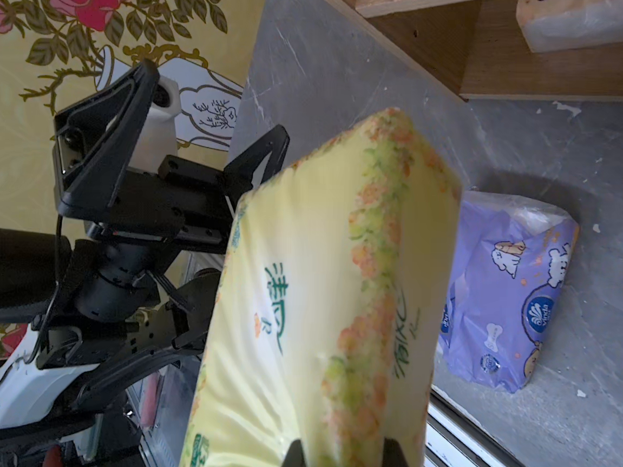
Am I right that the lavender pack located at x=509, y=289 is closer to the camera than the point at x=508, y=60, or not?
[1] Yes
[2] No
[1] Yes
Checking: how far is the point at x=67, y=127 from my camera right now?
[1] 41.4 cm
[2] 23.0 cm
[2] 23.0 cm
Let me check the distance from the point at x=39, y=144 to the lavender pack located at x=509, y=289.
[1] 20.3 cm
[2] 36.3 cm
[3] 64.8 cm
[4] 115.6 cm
[3] 64.8 cm
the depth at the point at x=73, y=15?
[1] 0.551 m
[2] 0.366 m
[1] 0.551 m
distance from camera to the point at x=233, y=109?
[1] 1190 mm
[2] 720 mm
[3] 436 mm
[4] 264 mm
[2] 720 mm
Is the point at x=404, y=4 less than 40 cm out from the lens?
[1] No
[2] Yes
[2] Yes
